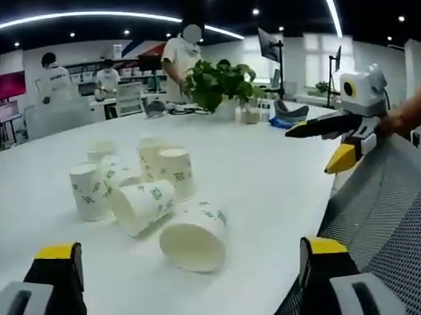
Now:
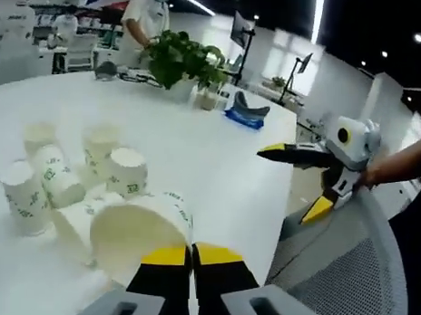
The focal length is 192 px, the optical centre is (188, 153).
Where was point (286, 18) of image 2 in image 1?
[306, 20]
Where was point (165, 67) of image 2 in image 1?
[205, 93]
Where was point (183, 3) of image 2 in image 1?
[211, 34]
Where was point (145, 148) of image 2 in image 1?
[196, 158]
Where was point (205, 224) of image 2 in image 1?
[250, 205]
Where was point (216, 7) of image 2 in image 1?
[242, 30]
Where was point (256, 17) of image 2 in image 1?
[281, 29]
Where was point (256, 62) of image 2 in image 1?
[296, 74]
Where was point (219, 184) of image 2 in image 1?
[264, 175]
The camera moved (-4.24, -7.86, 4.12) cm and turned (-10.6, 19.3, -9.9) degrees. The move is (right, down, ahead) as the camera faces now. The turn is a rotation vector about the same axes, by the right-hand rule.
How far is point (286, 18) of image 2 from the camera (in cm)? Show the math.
Same point in image 1: (306, 20)
Lens distortion: too large to triangulate
Depth by eye ~ 364.9 cm
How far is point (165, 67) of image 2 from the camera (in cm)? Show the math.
Same point in image 1: (205, 93)
Lens distortion: too large to triangulate
Depth by eye ~ 73.1 cm
